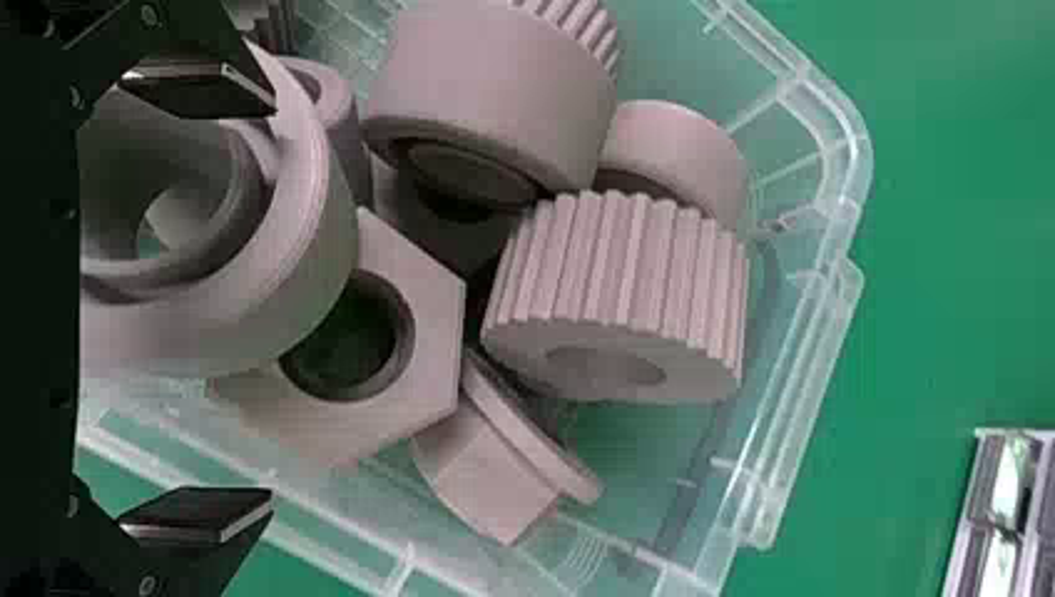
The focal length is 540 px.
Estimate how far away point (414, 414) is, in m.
0.20
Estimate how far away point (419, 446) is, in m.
0.23
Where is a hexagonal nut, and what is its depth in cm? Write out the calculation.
Position in the image: (334, 416)
Endpoints: (288, 445), (442, 269)
Size in the image = sqrt((442 - 288)^2 + (445 - 269)^2) = 234 px
Physical size ≈ 8.5 cm
Depth = focal length * physical size / size in the image = 540 * 8.5 / 234 = 19.6 cm
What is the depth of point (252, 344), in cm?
15.7
